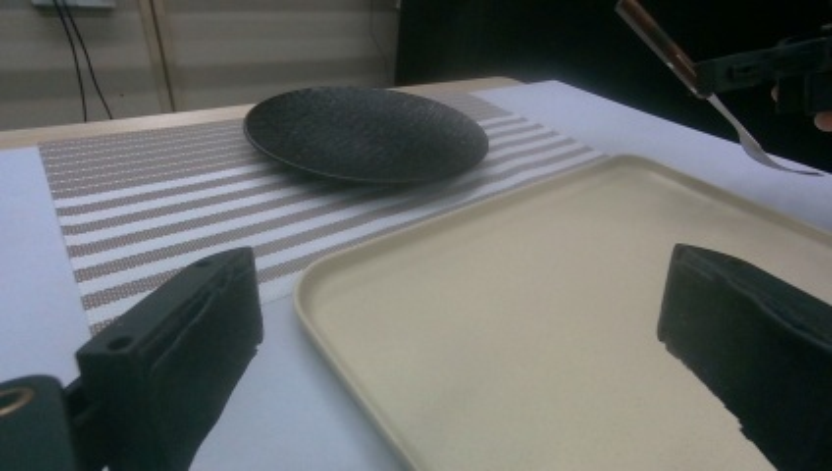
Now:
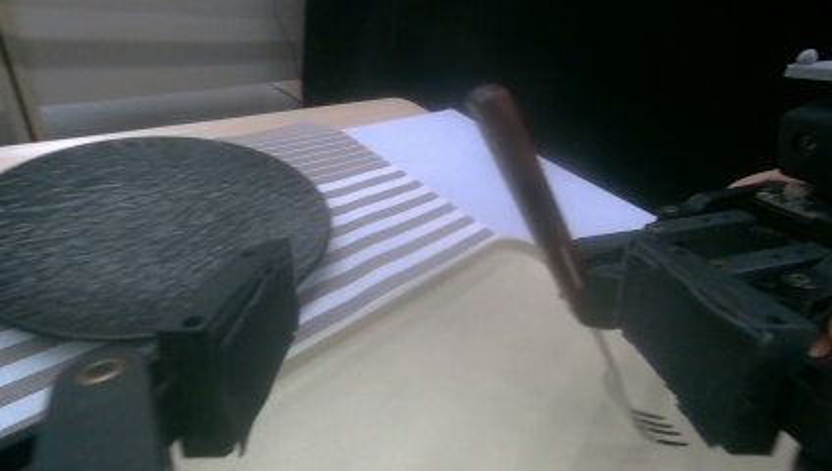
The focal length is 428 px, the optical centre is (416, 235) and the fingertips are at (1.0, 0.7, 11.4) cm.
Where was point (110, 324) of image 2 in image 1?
[334, 170]
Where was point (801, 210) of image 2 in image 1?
out of view
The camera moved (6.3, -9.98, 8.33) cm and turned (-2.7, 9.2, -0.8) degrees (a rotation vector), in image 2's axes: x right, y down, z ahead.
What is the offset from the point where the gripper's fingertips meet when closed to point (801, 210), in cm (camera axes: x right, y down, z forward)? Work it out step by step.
In image 1: out of view, so can't triangulate
Depth by eye ≈ 16.7 cm
Right of the camera ≈ 15.2 cm
Down from the camera ≈ -1.0 cm
From the fingertips = (right, down, depth) − fingertips = (15.2, -1.0, 16.7) − (1.0, 0.7, 11.4) = (14.2, -1.7, 5.3) cm
Is that point where the fingertips would close? no
